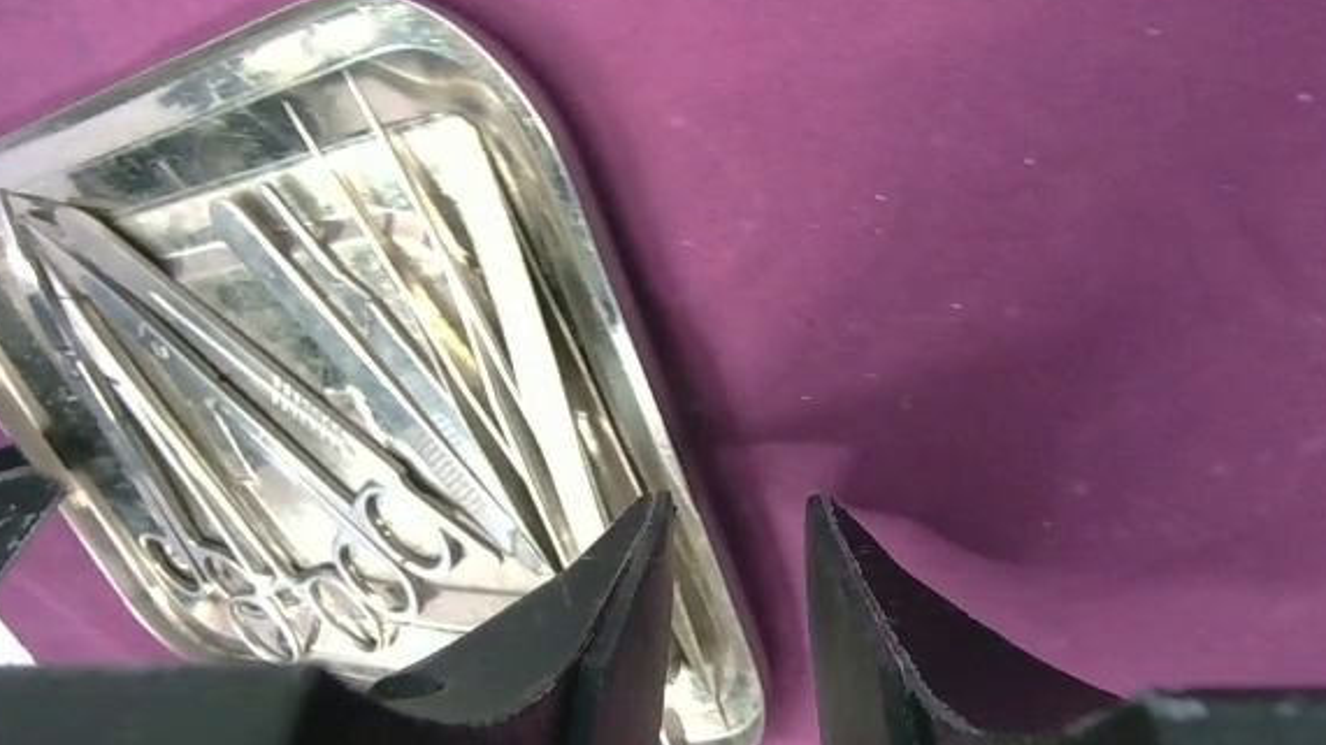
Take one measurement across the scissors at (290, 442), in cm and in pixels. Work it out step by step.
Actual size ≈ 13.4 cm
Opposite edges: (27, 216), (446, 577)
Size in pixels = √((446 - 27)² + (577 - 216)²) = 553 px
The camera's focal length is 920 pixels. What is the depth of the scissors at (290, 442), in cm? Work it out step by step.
Depth = focal length × actual size / size in pixels = 920 × 13.4 / 553 = 22.3 cm
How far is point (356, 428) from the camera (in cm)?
19.9
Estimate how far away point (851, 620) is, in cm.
9.4
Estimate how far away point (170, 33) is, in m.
0.171
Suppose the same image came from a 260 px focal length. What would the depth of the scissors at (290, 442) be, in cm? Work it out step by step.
Depth = focal length × actual size / size in pixels = 260 × 13.4 / 553 = 6.3 cm
